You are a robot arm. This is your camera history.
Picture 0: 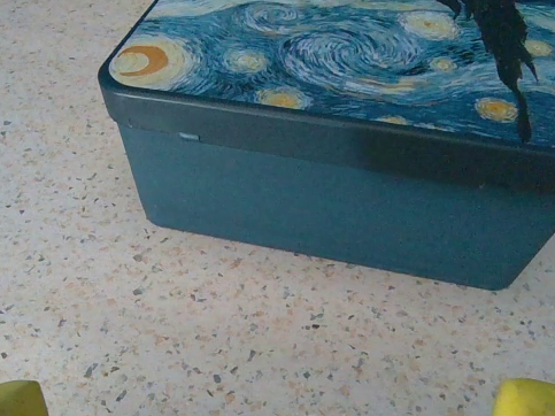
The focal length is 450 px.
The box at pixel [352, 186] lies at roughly 160 millimeters from the camera.
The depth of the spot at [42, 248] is 196 millimeters.
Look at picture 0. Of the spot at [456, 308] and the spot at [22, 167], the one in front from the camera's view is the spot at [456, 308].
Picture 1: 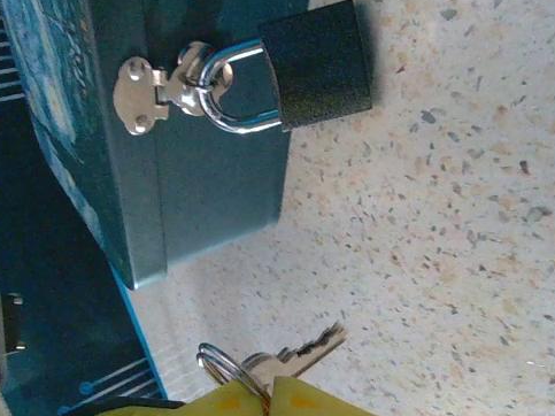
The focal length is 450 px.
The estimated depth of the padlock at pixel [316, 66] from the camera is 132 millimeters.
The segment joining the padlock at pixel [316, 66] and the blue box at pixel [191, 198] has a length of 67 millimeters.
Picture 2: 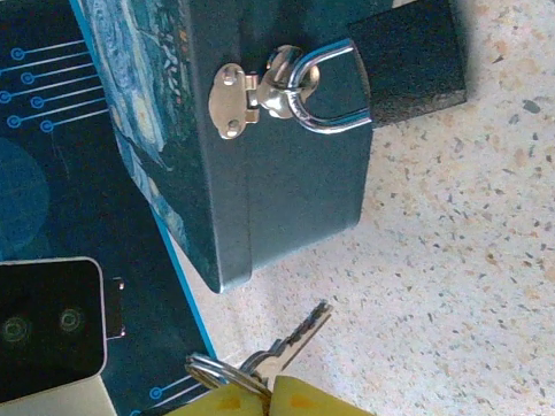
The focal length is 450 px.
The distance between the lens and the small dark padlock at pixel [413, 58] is 131 millimeters.
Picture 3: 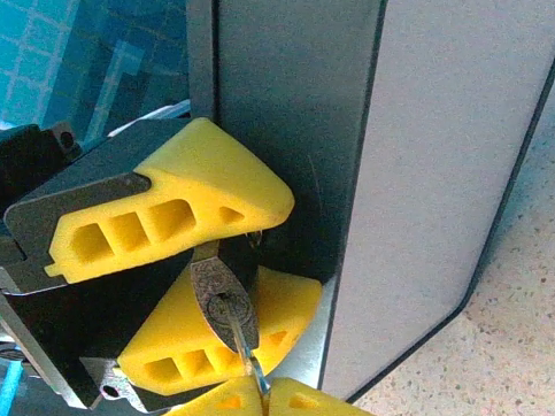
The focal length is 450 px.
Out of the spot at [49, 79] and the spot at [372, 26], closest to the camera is the spot at [372, 26].
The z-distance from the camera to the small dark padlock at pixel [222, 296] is 114 millimeters.
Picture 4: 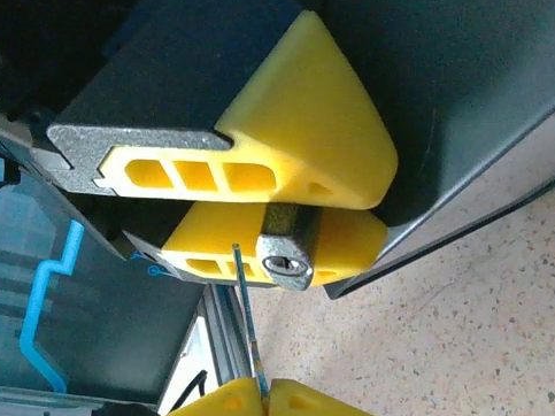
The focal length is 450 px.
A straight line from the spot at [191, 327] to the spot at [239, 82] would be 666 millimeters long.
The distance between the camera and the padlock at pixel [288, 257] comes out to 112 millimeters.
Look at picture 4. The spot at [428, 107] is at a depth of 92 millimeters.
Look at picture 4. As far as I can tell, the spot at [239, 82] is 87 millimeters from the camera.
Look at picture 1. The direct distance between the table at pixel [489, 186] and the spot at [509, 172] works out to 7 millimeters.
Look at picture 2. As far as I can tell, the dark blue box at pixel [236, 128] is 140 millimeters from the camera.
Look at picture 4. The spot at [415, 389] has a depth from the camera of 262 millimeters.
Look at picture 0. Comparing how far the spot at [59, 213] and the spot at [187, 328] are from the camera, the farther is the spot at [59, 213].
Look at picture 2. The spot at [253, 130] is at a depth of 146 millimeters.
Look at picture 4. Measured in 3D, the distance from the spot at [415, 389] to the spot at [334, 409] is 214 millimeters.
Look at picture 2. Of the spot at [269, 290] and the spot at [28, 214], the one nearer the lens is the spot at [269, 290].
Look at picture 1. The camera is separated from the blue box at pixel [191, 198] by 167 millimeters.
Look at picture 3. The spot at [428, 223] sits 164 millimeters from the camera.
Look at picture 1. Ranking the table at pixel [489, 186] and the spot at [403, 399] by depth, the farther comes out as the spot at [403, 399].
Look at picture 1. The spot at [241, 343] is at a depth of 302 millimeters.
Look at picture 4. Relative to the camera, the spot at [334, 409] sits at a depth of 74 millimeters.
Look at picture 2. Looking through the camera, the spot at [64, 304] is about 144 millimeters away.
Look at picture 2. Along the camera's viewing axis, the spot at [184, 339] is 691 millimeters out.
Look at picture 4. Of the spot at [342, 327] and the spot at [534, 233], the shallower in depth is the spot at [534, 233].
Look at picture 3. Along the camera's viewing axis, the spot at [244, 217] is 111 millimeters out.
